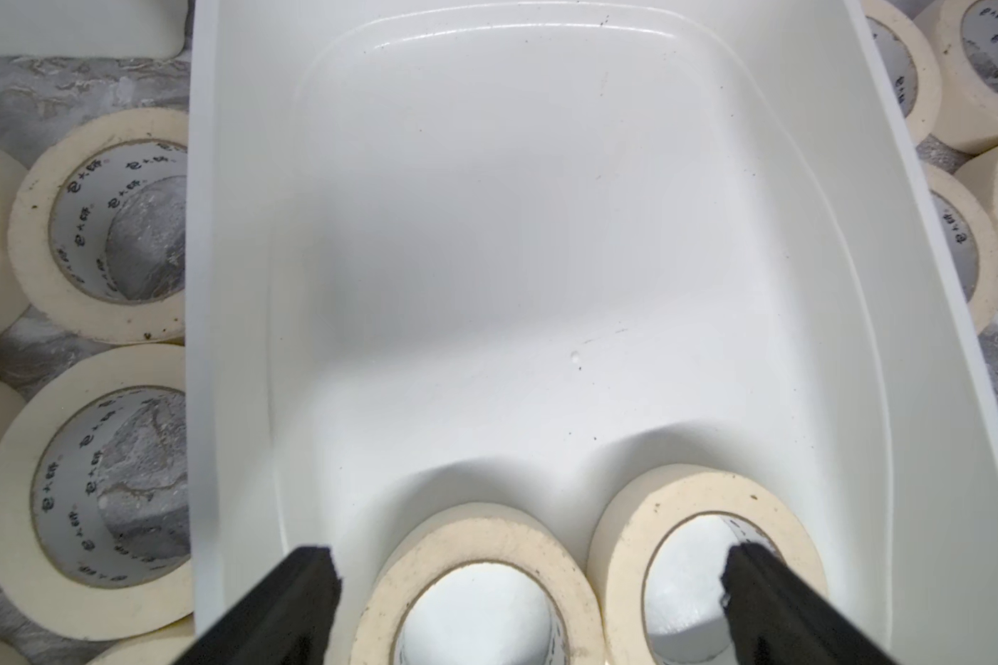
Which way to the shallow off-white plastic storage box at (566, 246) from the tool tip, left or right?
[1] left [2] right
[2] right
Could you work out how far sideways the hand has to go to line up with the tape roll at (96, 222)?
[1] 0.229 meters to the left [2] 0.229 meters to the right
[1] 0.229 meters to the left
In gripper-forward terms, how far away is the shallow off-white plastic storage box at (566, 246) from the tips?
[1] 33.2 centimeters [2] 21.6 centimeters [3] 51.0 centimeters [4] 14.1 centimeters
[2] 21.6 centimeters
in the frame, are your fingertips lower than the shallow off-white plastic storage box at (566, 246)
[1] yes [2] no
[1] yes
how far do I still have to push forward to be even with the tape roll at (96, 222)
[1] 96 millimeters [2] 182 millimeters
[2] 182 millimeters
